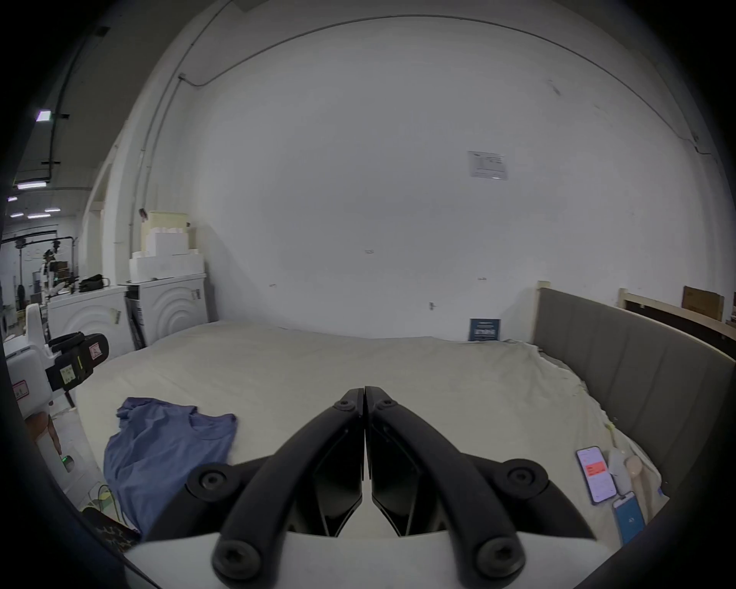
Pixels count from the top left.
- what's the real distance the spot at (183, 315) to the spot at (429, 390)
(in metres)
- That's roughly 1.550m.
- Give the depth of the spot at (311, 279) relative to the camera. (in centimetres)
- Close to 125.8cm.
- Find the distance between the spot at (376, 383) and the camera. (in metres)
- Its depth is about 0.691m.
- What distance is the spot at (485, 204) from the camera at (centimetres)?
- About 98.2cm.
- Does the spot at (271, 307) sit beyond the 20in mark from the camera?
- yes
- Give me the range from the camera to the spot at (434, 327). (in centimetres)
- Estimated at 114.2cm.
